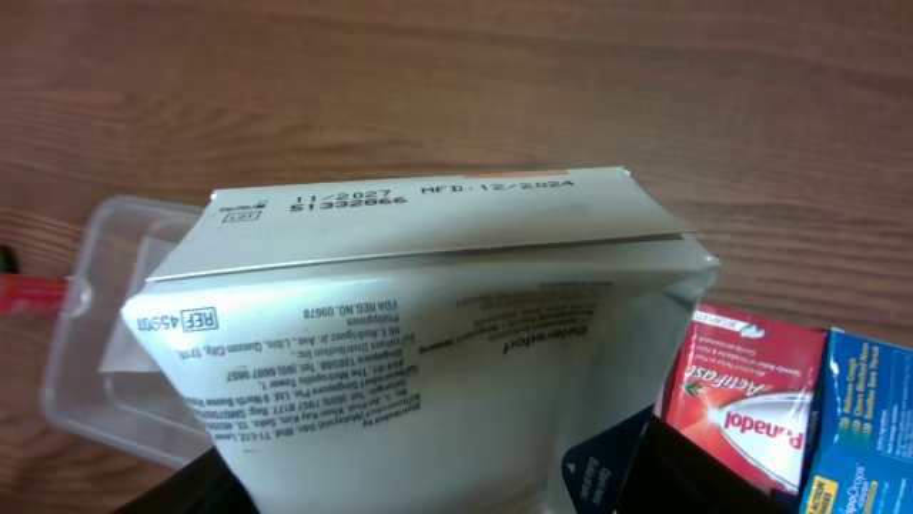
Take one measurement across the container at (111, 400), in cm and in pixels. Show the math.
Physical size ~ 14.2 cm
Edges: (116, 197), (127, 451)
Size in pixels = sqrt((127 - 116)**2 + (451 - 197)**2) = 254 px
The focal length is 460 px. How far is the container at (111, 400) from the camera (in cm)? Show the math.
Distance = focal length * physical size / size in pixels = 460 * 14.2 / 254 = 25.7 cm
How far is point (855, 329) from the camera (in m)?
0.27
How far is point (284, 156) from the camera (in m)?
0.37
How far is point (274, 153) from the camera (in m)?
0.37
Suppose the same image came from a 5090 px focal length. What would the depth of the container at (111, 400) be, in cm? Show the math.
Distance = focal length * physical size / size in pixels = 5090 * 14.2 / 254 = 284.6 cm
